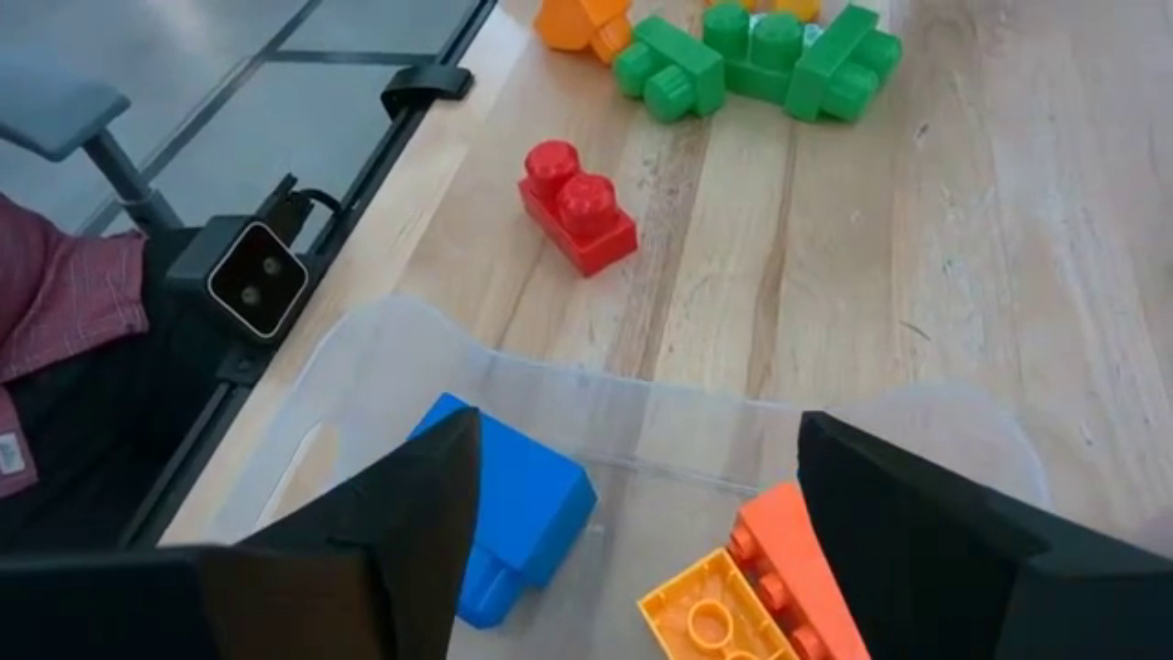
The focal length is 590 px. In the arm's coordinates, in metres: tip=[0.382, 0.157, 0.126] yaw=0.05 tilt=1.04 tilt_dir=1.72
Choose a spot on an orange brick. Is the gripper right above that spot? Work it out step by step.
Orange brick: pixel (710, 622)
Spot straight below the gripper: (674, 576)
Error right in the image ≈ 0.008 m
Error up in the image ≈ -0.011 m
Image right, in the arm's axes = (cos(yaw), sin(yaw)) = (cos(0.05), sin(0.05)) = (0.999, 0.050)
Image up, in the arm's axes = (-sin(yaw), cos(yaw)) = (-0.050, 0.999)
Move = error right × image right + error up × image up = 0.008 × (0.999, 0.050) + (-0.011) × (-0.050, 0.999) = (0.009, -0.011) m
Goal = tip + move = (0.382, 0.157) + (0.009, -0.011) = (0.391, 0.146) m
Distance to move = √(0.009² + (-0.011)²) = 0.014 m
Lined up (within 0.02 m)? 0.014 < 0.02, so yes
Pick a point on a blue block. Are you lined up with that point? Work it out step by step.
Blue block: pixel (539, 497)
Spot straight below the gripper: (674, 576)
Error right in the image ≈ -0.041 m
Error up in the image ≈ 0.024 m
Image right, in the arm's axes = (cos(yaw), sin(yaw)) = (cos(0.05), sin(0.05)) = (0.999, 0.050)
Image up, in the arm's axes = (-sin(yaw), cos(yaw)) = (-0.050, 0.999)
Move = error right × image right + error up × image up = -0.041 × (0.999, 0.050) + 0.024 × (-0.050, 0.999) = (-0.042, 0.022) m
Goal = tip + move = (0.382, 0.157) + (-0.042, 0.022) = (0.340, 0.179) m
Distance to move = √((-0.042)² + 0.022²) = 0.047 m
Lined up (within 0.02 m)? 0.047 ≥ 0.02, so no
